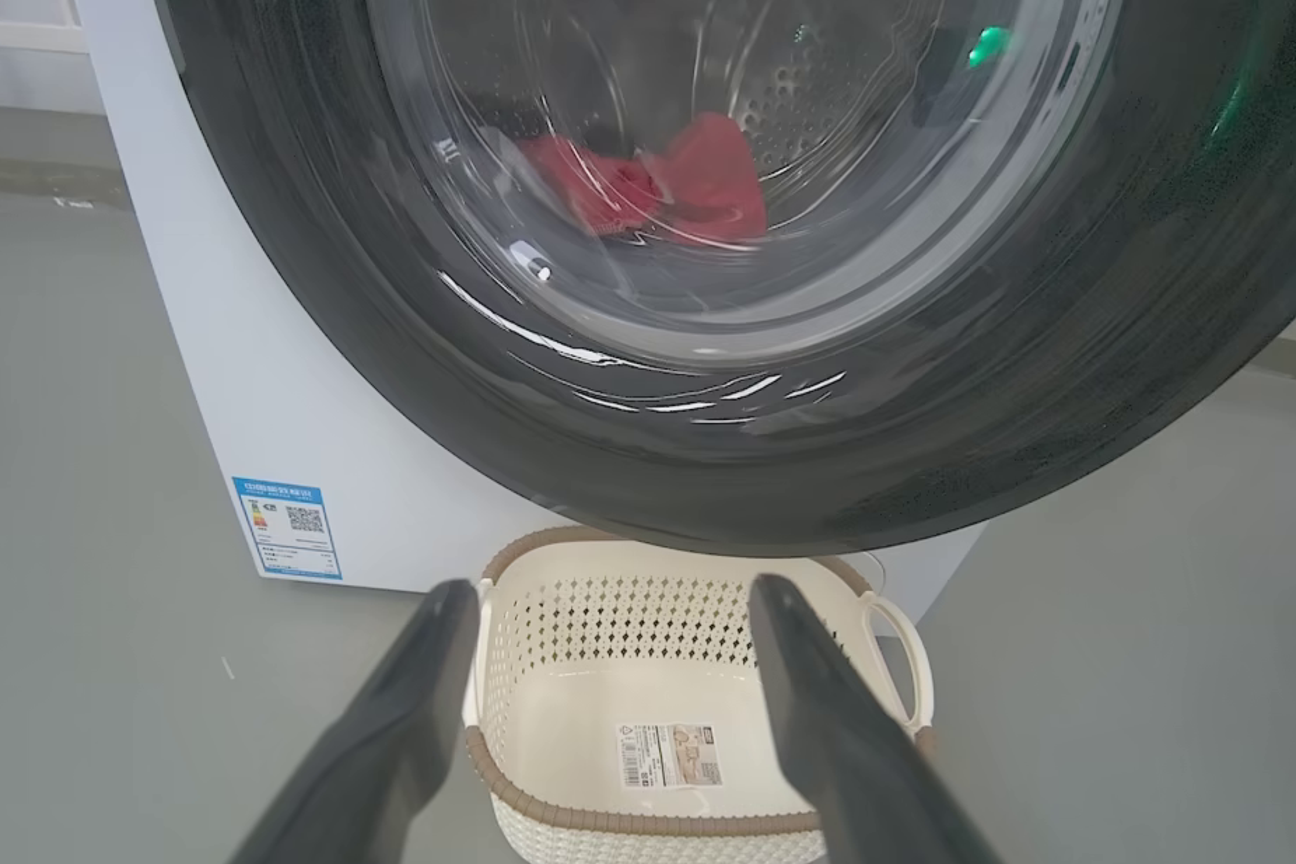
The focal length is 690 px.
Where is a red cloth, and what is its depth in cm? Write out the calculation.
Pixel: (689, 195)
Opposite edges: (563, 200), (757, 171)
Apparent size = sqrt((757 - 563)**2 + (200 - 171)**2) = 196 px
True size ~ 12.8 cm
Depth = focal length * true size / apparent size = 690 * 12.8 / 196 = 45.1 cm
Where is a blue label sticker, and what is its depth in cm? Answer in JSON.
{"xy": [279, 506], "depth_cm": 53.9}
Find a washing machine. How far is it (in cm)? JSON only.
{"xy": [732, 275], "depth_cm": 43.0}
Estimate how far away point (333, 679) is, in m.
0.567
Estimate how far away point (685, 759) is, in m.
0.550
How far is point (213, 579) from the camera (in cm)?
62.3
